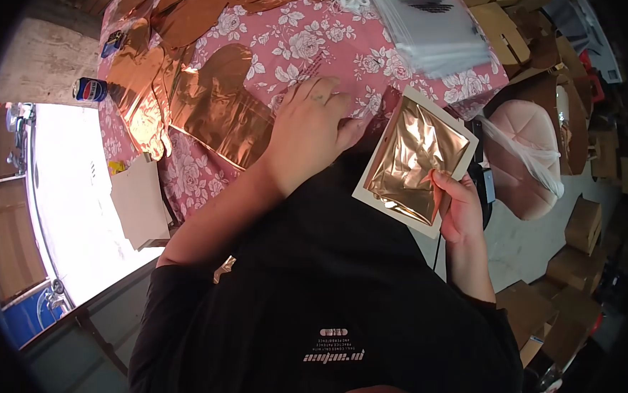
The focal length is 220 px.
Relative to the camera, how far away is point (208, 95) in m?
0.344

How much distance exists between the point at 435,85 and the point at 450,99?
3.7 cm

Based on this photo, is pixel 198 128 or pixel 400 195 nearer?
pixel 400 195

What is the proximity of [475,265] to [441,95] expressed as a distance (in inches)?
11.83

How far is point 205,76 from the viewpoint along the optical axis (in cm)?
33.7

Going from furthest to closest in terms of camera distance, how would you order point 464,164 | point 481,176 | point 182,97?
point 481,176 → point 182,97 → point 464,164

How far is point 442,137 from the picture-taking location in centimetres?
28.4

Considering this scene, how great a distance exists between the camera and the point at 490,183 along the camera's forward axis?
0.604 meters

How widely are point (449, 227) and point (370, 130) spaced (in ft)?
0.672

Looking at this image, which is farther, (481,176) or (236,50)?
(481,176)

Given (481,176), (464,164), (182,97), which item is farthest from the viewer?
(481,176)

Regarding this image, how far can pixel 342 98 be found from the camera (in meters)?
0.274

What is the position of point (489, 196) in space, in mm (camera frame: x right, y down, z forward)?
(639, 7, 612)

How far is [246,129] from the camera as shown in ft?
1.157

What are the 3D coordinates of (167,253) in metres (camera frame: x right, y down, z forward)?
(-0.236, 0.095, 0.290)

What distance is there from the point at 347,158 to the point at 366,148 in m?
0.035

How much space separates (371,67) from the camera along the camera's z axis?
0.314m

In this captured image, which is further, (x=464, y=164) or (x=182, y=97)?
(x=182, y=97)

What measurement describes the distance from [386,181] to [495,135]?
612mm

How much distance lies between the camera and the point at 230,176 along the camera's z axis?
0.368 m

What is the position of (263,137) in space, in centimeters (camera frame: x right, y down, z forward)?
(-8.4, -9.8, 35.1)

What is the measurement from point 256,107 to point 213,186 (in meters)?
0.163

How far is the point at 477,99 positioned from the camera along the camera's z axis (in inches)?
16.07
